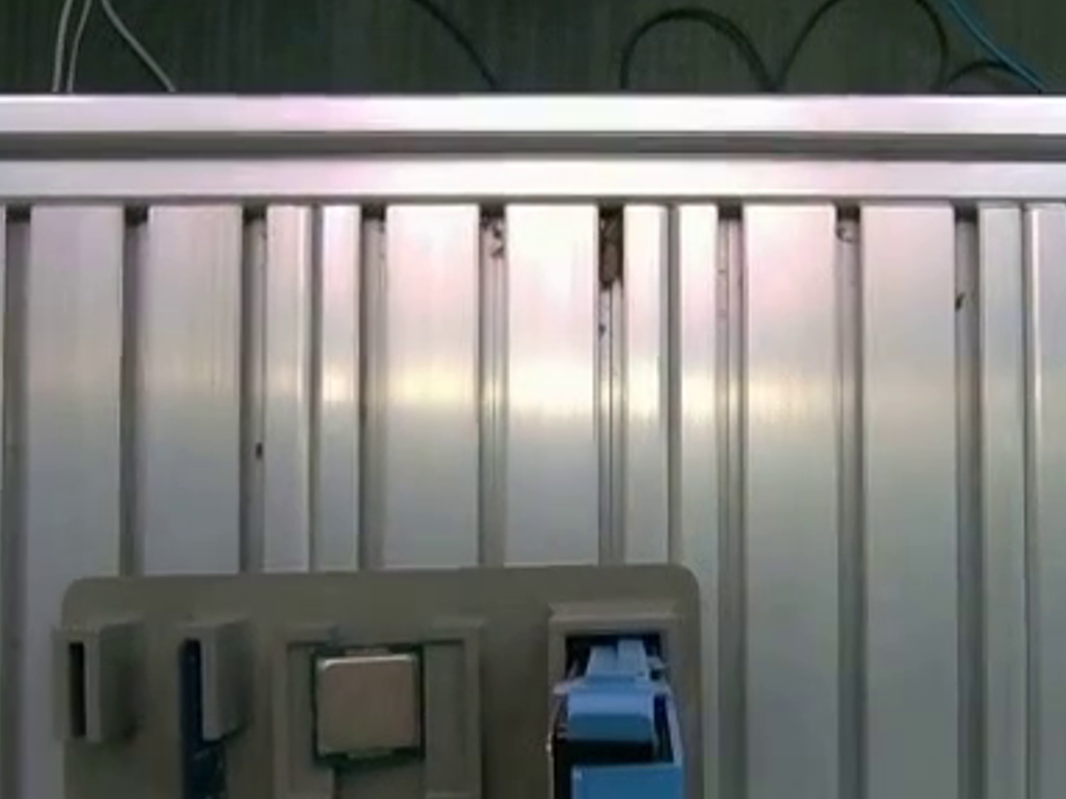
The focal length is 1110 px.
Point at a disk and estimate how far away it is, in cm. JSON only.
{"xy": [624, 797], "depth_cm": 20.6}
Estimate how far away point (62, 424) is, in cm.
36.8
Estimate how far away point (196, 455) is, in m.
0.37
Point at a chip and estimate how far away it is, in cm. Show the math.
Pixel: (366, 702)
Endpoints: (368, 650), (368, 758)
Size in the image = 758 - 650 = 108 px
Real size ≈ 3.4 cm
Distance = focal length * real size / size in the image = 1110 * 3.4 / 108 = 34.9 cm
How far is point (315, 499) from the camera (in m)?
0.37
